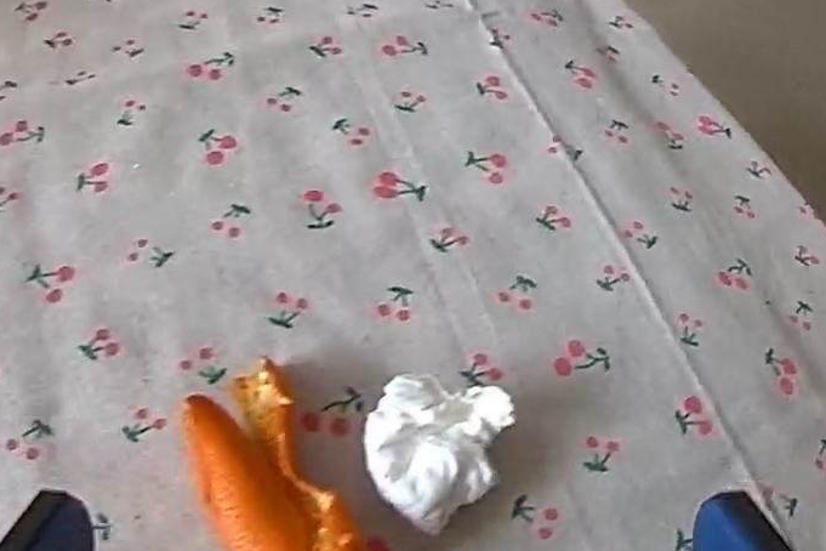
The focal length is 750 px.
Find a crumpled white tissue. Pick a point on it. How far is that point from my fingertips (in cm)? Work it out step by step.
Where the fingertips would meet: at (388, 488), depth: about 13.1 cm
Crumpled white tissue: at (434, 448), depth: about 19.0 cm
Forward = object depth - fingertip depth = 19.0 - 13.1 = 5.9 cm
Right of the fingertips: about 1.2 cm
Down from the fingertips: about 0.5 cm
Total distance = sqrt(forward^2 + right^2 + down^2) = sqrt(5.9^2 + 1.2^2 + 0.5^2) = 6.0 cm
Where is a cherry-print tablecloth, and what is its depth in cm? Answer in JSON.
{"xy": [58, 260], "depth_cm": 22.7}
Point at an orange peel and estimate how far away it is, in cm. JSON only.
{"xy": [277, 503], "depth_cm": 17.7}
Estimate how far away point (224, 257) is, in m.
0.234
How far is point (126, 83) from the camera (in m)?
0.271
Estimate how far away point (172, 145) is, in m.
0.257
